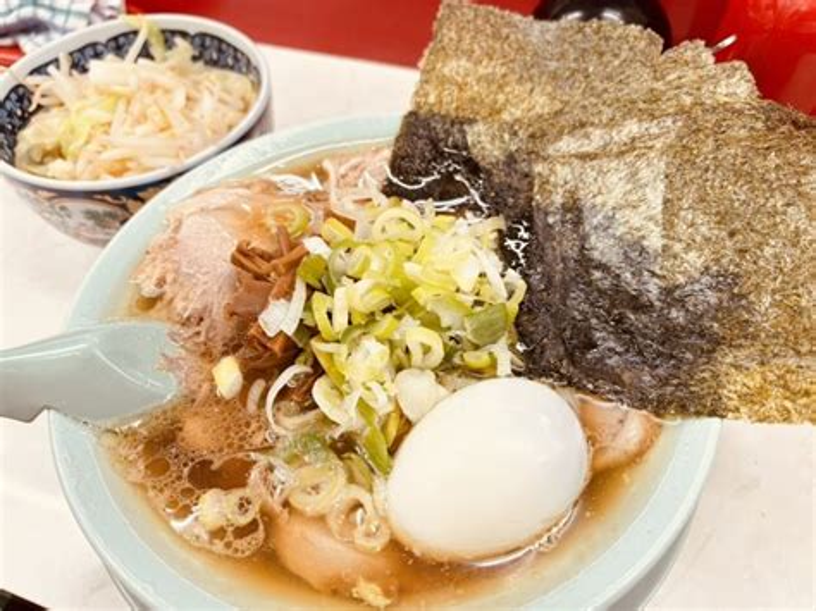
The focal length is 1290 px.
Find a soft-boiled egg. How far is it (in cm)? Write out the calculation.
Pixel: (488, 472)
Opposite edges: (395, 534), (574, 413)
Size in pixels = sqrt((574 - 395)^2 + (534 - 413)^2) = 216 px
Physical size: about 5.5 cm
Distance = focal length * physical size / size in pixels = 1290 * 5.5 / 216 = 32.8 cm
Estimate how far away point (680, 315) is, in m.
0.35
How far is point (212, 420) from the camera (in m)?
0.37
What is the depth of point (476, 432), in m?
0.33
